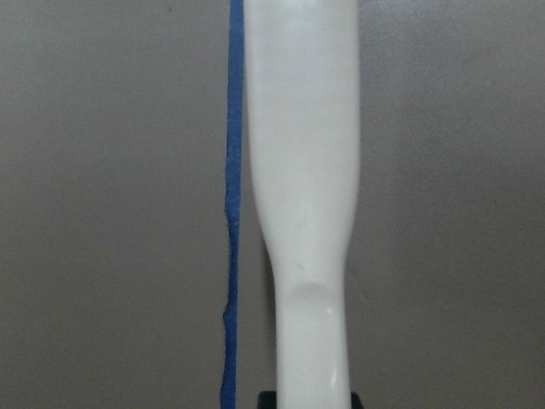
Q: Based on this photo, what's the distance between point column 234, row 138 and point column 517, row 187?
1: 3.5 cm
2: 16.3 cm
3: 7.6 cm
A: 2
Q: Based on this photo, what's the distance between point column 59, row 329 and point column 74, row 100?
1: 22.0 cm
2: 15.6 cm
A: 2
Q: Based on this photo, what's the distance between point column 289, row 151 and point column 422, row 299?
1: 48.4 cm
2: 6.3 cm
3: 12.4 cm
4: 24.5 cm
A: 3
Q: How far into the scene is point column 289, row 151, counting from the camera?
1: 9.4 cm
2: 26.8 cm
3: 15.8 cm
4: 45.2 cm
A: 3
Q: Depth to point column 74, row 100, please.
1: 26.9 cm
2: 59.8 cm
3: 40.1 cm
A: 1
Q: What distance separates point column 234, row 138 from the camera?
1: 24.5 cm
2: 159.0 cm
3: 85.3 cm
4: 45.7 cm
A: 1
Q: Tell me the distance from the viewpoint to point column 174, row 371.
1: 4.6 cm
2: 24.8 cm
3: 14.1 cm
4: 8.0 cm
A: 2
